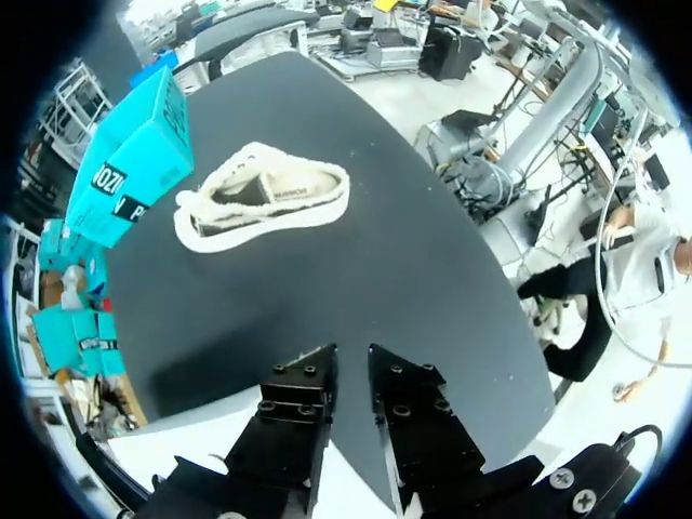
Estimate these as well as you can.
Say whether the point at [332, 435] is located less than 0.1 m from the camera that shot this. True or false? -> false
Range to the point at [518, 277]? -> I'd say 1.08 m.
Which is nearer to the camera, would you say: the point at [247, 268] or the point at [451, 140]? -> The point at [247, 268] is closest.
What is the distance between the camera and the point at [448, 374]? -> That's 0.27 m.
